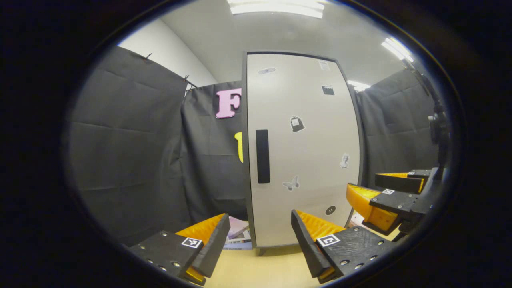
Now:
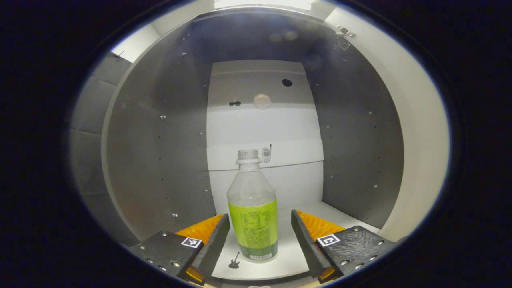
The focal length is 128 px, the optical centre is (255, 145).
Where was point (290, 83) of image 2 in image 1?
hidden
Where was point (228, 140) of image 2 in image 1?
hidden
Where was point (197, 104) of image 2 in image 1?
hidden
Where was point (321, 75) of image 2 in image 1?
hidden
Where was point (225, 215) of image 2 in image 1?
on the gripper
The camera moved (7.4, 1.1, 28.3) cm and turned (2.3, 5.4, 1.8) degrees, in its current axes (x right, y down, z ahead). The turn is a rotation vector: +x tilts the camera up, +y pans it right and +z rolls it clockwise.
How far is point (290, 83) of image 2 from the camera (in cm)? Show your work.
In image 1: hidden, so can't triangulate
Estimated depth ≈ 40.2 cm
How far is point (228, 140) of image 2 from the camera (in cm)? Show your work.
In image 1: hidden, so can't triangulate
Estimated depth ≈ 36.6 cm
